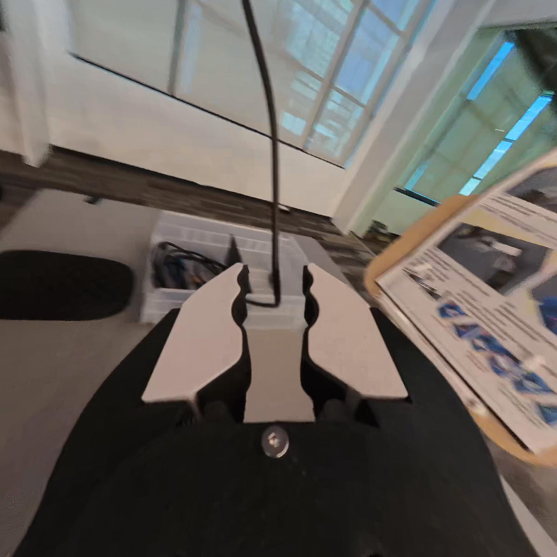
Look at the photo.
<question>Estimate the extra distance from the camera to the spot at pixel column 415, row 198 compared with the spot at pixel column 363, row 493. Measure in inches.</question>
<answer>160.9 inches</answer>
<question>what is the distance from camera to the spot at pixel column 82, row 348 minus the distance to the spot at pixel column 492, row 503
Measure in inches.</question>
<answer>10.1 inches</answer>
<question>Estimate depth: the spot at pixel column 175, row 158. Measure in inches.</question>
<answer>97.4 inches</answer>
